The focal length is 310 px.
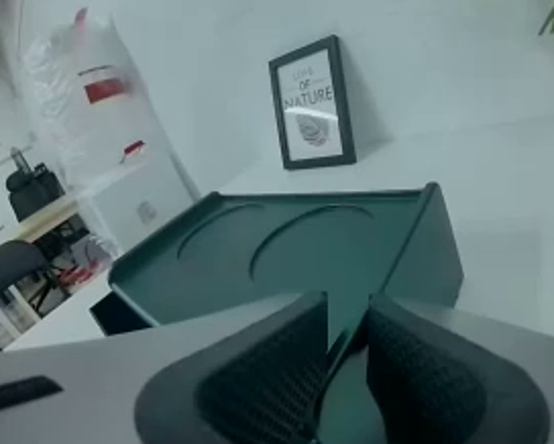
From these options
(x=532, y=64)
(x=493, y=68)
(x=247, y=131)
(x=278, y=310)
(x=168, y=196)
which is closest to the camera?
(x=278, y=310)

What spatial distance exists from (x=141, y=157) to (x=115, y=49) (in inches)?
14.17

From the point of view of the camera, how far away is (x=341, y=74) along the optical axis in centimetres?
41.9

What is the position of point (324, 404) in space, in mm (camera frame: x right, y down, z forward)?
(15, 68, 111)

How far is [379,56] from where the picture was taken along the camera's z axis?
1.256ft

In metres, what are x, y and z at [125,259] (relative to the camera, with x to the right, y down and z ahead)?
(-0.133, 0.036, 0.272)

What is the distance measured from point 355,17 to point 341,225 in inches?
14.07

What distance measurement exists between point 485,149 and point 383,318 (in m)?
0.320

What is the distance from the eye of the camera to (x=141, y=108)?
950 mm

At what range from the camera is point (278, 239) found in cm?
21.0

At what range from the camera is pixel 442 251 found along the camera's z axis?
0.514ft

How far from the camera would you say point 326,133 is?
0.470m

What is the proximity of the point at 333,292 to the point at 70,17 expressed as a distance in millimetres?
1584

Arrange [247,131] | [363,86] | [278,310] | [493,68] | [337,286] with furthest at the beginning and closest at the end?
[247,131] → [363,86] → [493,68] → [337,286] → [278,310]

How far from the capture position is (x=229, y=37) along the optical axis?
0.553 meters

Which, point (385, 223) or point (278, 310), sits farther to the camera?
point (385, 223)

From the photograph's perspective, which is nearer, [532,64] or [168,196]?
[532,64]

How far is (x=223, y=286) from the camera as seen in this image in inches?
7.24

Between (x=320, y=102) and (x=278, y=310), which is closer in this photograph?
(x=278, y=310)

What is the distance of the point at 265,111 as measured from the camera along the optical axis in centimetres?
60.6

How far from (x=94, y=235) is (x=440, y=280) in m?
1.174

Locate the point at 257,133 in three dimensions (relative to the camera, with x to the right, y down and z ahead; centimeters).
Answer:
(-4.6, -19.2, 66.4)

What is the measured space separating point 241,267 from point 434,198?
0.118 meters
